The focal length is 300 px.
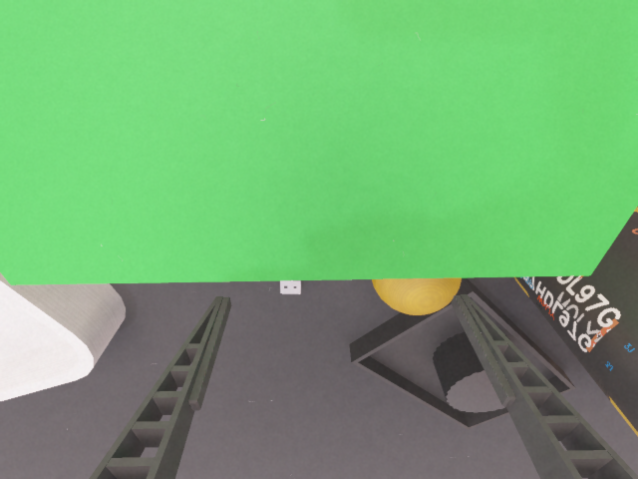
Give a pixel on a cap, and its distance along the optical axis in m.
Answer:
(464, 376), 0.188 m

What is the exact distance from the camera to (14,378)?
0.192m

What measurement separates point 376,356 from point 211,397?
0.147 meters

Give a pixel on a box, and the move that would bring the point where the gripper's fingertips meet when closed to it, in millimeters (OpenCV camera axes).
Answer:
[314,139], offset (-9, -45, -37)

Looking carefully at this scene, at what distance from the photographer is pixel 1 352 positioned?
216 mm

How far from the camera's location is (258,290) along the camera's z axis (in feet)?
0.614

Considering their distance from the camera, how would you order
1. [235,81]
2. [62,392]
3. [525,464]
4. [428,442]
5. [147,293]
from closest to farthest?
[235,81], [147,293], [62,392], [428,442], [525,464]

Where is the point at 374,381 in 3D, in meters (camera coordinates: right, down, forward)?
(0.045, 0.116, 0.248)

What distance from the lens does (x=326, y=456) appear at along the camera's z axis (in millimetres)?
335

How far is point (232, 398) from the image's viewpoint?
0.261 meters

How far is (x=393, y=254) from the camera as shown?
93 mm

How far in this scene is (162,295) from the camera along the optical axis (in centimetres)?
18.9

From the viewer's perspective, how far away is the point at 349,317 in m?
0.203

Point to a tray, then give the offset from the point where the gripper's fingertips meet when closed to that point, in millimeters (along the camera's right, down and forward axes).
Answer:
(421, 345), offset (64, 54, 107)

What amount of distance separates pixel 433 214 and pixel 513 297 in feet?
0.490

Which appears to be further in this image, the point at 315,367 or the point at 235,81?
the point at 315,367

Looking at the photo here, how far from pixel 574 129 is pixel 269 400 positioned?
0.274 m

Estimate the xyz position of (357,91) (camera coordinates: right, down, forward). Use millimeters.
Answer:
(8, -32, 66)

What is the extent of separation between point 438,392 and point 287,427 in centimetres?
14.6
